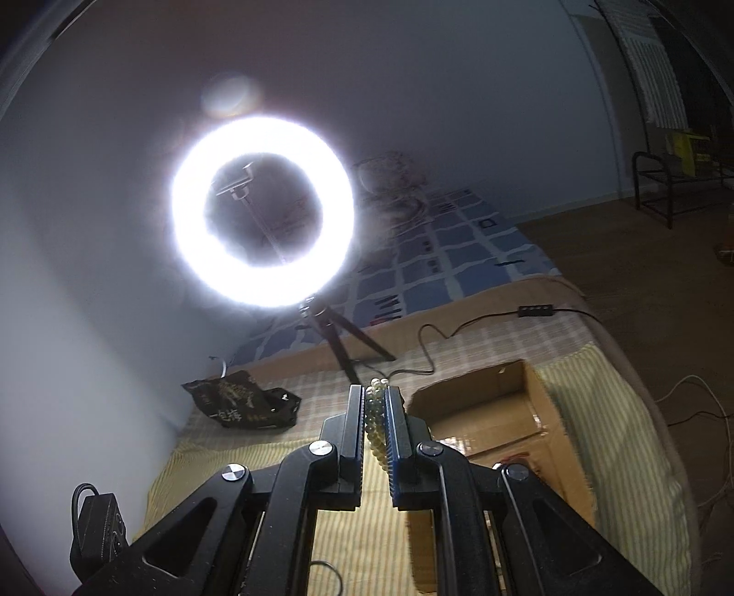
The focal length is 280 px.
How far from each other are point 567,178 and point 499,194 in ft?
1.653

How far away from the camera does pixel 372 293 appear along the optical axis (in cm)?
81.3

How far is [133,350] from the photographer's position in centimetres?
54.1

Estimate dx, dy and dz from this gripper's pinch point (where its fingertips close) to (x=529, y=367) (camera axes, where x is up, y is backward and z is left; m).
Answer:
(-0.025, -0.181, -0.199)

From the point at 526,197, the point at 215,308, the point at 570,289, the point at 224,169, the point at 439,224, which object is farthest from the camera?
the point at 526,197

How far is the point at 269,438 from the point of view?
1.592ft

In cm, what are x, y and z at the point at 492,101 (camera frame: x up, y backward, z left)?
(118.9, -109.3, -67.6)

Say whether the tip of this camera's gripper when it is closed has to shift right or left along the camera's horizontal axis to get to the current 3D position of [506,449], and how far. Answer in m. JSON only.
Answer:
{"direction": "right", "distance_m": 0.168}

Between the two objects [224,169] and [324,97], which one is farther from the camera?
[324,97]

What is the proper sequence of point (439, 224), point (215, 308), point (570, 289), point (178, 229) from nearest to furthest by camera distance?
point (178, 229) → point (570, 289) → point (215, 308) → point (439, 224)

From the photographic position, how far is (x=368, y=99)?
3.848 ft

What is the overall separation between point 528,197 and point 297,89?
1477mm

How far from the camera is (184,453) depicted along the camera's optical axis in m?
0.523

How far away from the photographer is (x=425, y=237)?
991mm

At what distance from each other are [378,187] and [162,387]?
989 mm

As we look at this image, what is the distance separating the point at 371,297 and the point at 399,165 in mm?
574

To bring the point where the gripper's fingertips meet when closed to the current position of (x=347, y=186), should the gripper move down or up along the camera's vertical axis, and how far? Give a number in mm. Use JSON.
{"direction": "up", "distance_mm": 197}

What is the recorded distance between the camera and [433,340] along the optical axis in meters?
0.522

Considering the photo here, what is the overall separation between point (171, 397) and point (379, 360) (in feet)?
1.930

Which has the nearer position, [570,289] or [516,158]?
[570,289]

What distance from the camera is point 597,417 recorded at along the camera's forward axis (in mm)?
252

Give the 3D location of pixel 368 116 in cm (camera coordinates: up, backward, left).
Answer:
(108.2, -123.2, 0.4)

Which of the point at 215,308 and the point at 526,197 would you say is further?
the point at 526,197

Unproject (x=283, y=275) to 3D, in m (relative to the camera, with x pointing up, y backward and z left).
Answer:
(0.062, -0.392, 0.124)

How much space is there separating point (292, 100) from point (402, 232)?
102.5 cm

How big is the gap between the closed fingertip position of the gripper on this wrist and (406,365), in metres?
0.381

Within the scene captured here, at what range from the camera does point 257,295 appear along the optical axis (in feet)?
1.342
